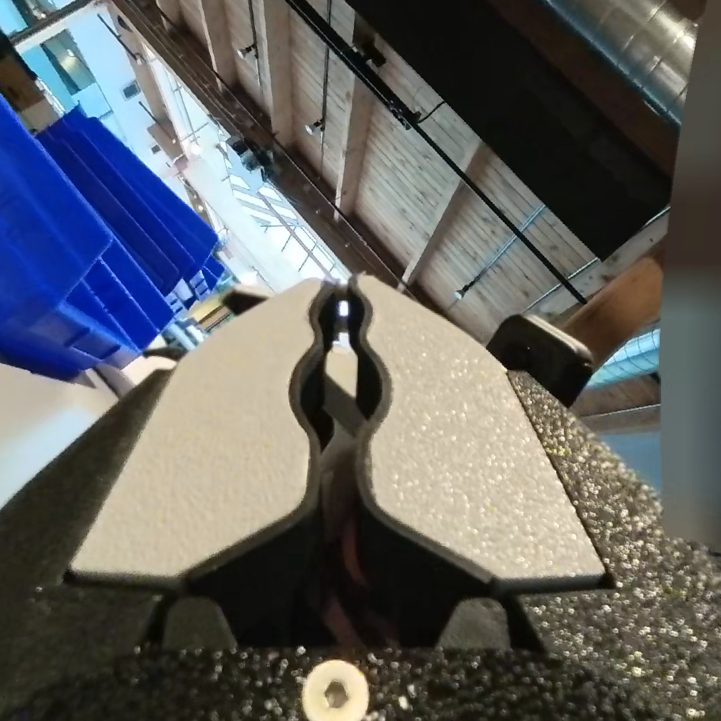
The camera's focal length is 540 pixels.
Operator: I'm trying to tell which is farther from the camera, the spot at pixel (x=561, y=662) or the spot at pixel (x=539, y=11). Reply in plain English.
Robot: Given the spot at pixel (x=561, y=662) and the spot at pixel (x=539, y=11), the farther one from the lens is the spot at pixel (x=539, y=11).
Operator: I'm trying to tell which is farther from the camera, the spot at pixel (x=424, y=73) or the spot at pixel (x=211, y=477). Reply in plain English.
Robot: Given the spot at pixel (x=424, y=73) and the spot at pixel (x=211, y=477), the farther one from the lens is the spot at pixel (x=424, y=73).
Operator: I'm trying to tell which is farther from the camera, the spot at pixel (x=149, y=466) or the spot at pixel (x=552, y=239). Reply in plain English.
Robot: Given the spot at pixel (x=149, y=466) and the spot at pixel (x=552, y=239), the farther one from the lens is the spot at pixel (x=552, y=239).
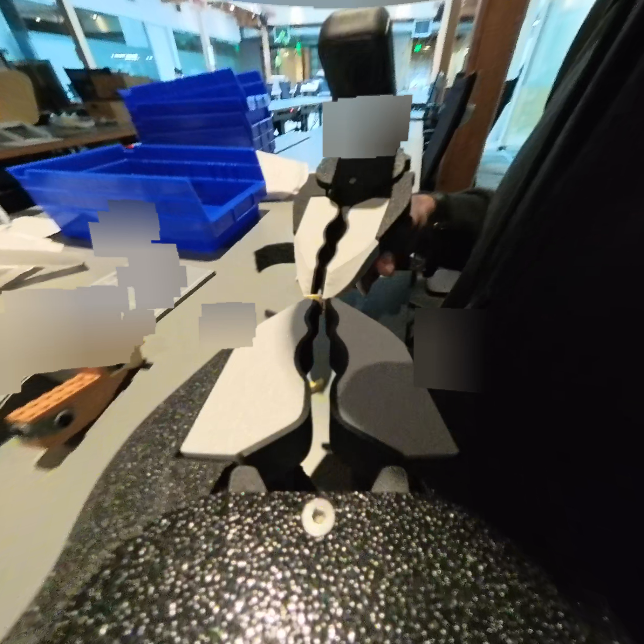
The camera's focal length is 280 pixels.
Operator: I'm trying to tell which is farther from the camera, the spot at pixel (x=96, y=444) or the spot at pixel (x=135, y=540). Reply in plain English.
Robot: Given the spot at pixel (x=96, y=444) and the spot at pixel (x=135, y=540), the farther one from the lens is the spot at pixel (x=96, y=444).
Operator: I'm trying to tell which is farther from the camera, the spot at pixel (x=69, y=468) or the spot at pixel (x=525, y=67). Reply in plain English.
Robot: Given the spot at pixel (x=69, y=468) and the spot at pixel (x=525, y=67), the farther one from the lens is the spot at pixel (x=525, y=67).
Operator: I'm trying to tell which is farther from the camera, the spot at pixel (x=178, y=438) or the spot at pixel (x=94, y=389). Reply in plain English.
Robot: Given the spot at pixel (x=178, y=438) and the spot at pixel (x=94, y=389), the farther one from the lens is the spot at pixel (x=94, y=389).
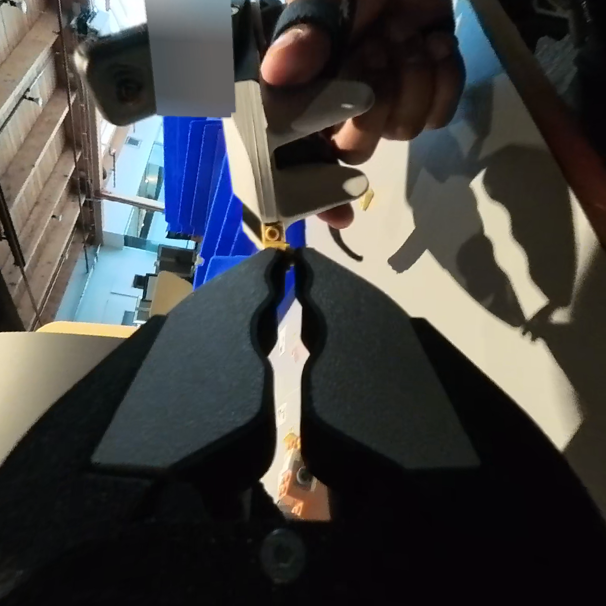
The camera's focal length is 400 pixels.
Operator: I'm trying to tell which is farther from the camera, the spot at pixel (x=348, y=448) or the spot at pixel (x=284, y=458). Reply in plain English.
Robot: Given the spot at pixel (x=348, y=448) and the spot at pixel (x=284, y=458), the farther one from the lens is the spot at pixel (x=284, y=458).
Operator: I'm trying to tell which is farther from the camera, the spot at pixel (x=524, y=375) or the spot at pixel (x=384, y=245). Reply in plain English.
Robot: Given the spot at pixel (x=524, y=375) and the spot at pixel (x=384, y=245), the farther one from the lens is the spot at pixel (x=384, y=245).
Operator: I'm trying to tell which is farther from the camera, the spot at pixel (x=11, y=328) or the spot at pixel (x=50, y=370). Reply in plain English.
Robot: Given the spot at pixel (x=11, y=328) and the spot at pixel (x=50, y=370), the farther one from the lens is the spot at pixel (x=11, y=328).
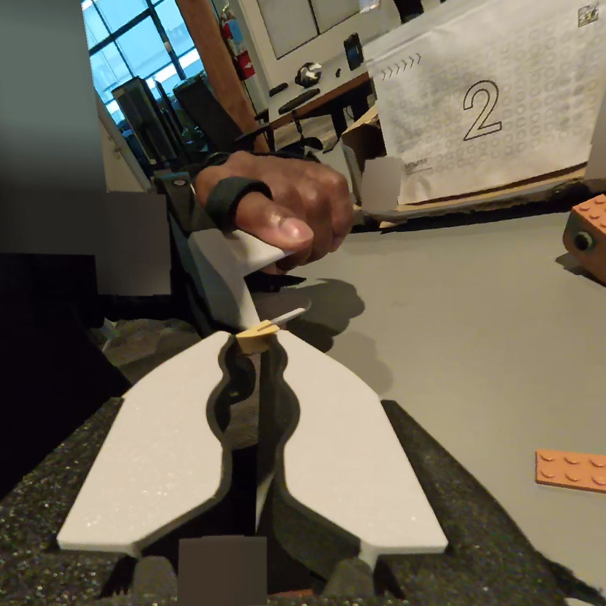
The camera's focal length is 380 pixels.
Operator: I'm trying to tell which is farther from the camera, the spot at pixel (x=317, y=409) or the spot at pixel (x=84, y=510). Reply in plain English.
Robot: Given the spot at pixel (x=317, y=409) and the spot at pixel (x=84, y=510), the farther one from the lens is the spot at pixel (x=317, y=409).
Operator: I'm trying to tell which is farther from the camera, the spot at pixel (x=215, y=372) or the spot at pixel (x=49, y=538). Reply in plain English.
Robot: Given the spot at pixel (x=215, y=372) and the spot at pixel (x=49, y=538), the farther one from the lens is the spot at pixel (x=215, y=372).
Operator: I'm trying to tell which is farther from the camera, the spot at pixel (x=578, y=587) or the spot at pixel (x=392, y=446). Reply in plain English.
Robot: Given the spot at pixel (x=578, y=587) and the spot at pixel (x=392, y=446), the farther one from the lens is the spot at pixel (x=578, y=587).
